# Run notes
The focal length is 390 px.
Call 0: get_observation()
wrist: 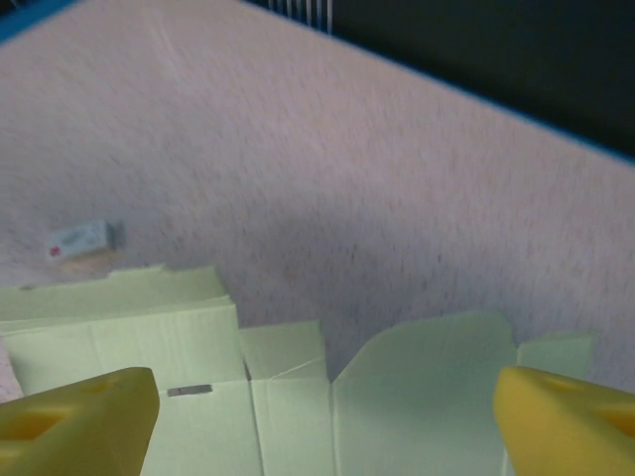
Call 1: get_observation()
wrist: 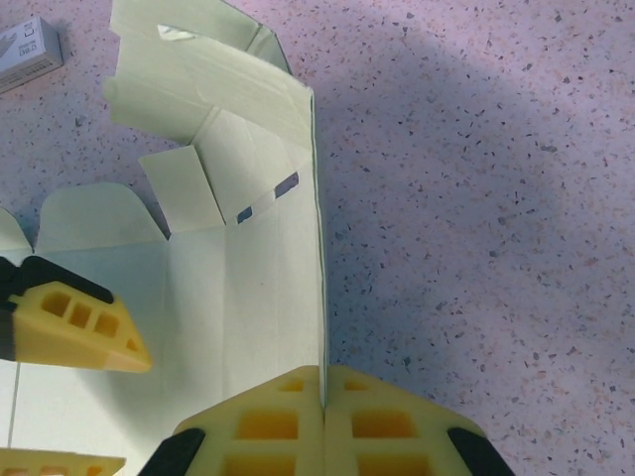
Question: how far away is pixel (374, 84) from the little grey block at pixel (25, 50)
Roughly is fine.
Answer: 0.23 meters.

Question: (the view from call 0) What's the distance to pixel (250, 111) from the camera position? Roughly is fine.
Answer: 0.47 meters.

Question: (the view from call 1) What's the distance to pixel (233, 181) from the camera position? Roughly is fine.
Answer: 0.18 meters.

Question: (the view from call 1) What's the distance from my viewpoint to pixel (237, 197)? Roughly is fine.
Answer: 0.18 meters.

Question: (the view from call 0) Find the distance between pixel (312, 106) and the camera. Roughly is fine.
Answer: 0.47 meters.

